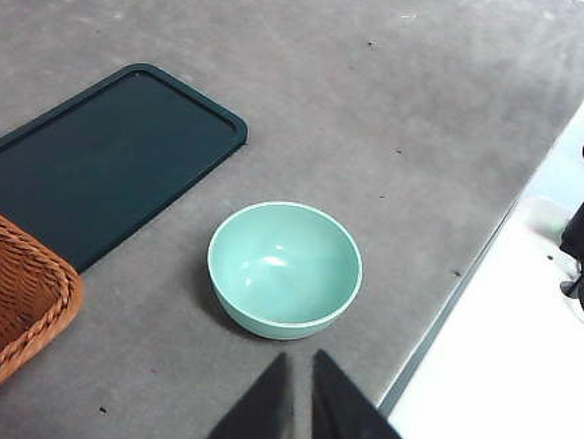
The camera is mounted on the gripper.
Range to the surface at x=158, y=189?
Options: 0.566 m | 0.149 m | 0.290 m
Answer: 0.566 m
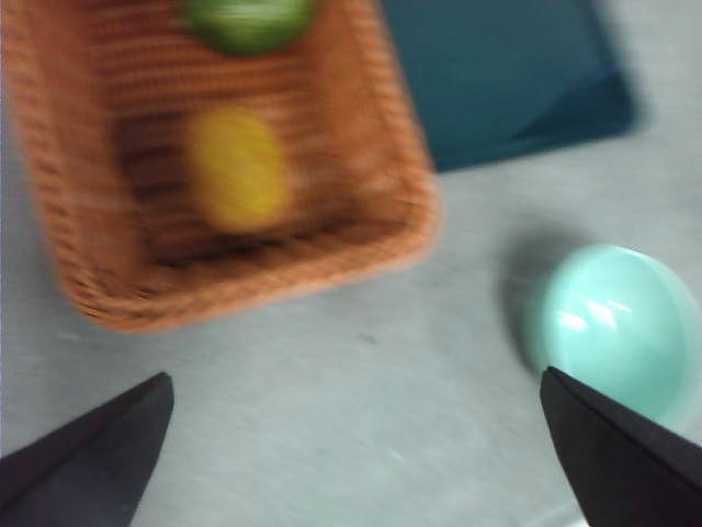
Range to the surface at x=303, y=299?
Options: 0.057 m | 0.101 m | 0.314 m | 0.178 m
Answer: 0.314 m
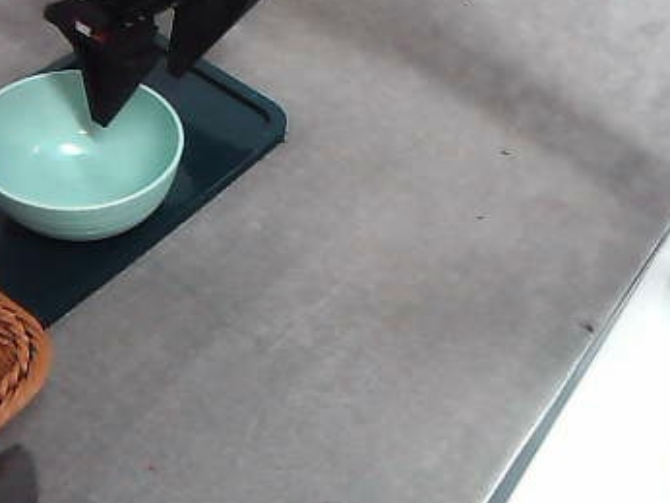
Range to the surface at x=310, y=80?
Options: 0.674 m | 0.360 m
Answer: 0.674 m
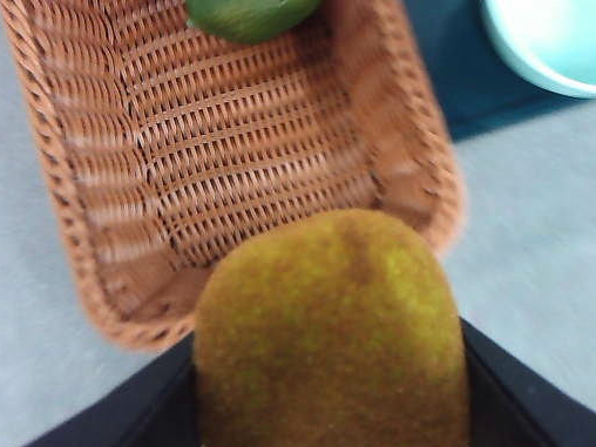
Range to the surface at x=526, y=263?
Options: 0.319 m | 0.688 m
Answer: 0.319 m
